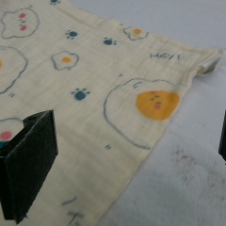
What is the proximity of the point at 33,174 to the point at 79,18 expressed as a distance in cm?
24.5

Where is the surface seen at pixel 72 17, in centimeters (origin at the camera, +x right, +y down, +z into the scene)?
(-5.3, -12.8, 27.4)

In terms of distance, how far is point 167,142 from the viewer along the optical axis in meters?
0.151

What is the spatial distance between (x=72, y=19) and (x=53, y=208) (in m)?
0.234

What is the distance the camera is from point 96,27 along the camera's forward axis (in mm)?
255

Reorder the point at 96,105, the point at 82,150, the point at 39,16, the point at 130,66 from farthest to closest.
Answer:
the point at 39,16 → the point at 130,66 → the point at 96,105 → the point at 82,150

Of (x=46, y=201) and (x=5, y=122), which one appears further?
(x=5, y=122)

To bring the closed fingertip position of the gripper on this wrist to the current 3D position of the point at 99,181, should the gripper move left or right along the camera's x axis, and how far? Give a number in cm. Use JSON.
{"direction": "left", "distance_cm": 2.0}

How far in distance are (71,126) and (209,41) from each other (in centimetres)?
18.4

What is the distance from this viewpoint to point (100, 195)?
0.423 ft

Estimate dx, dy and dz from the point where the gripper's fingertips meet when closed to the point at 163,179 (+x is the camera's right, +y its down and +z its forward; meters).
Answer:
(0.022, 0.037, 0.022)

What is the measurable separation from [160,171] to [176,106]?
61 mm

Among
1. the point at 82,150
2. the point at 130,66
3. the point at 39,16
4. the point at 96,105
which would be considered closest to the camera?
the point at 82,150

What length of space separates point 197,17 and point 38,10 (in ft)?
0.718

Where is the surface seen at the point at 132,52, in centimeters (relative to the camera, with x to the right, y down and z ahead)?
(2.1, -6.6, 22.2)

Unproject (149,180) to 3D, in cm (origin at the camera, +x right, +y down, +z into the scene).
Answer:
(2.4, 4.4, 13.4)

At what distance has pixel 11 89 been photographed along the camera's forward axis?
0.627ft

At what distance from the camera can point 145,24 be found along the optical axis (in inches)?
10.20

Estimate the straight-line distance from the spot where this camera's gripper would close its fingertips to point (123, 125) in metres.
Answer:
0.049

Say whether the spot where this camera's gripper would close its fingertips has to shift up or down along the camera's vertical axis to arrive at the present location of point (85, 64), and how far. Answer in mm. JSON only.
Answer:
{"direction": "up", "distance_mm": 56}

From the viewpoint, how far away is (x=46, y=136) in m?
0.094

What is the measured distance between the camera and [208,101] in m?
0.175

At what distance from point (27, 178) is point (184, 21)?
0.870 feet

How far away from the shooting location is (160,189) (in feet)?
0.426

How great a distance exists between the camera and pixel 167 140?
0.498 feet

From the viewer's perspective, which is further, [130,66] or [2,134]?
[130,66]

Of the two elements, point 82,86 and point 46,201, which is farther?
point 82,86
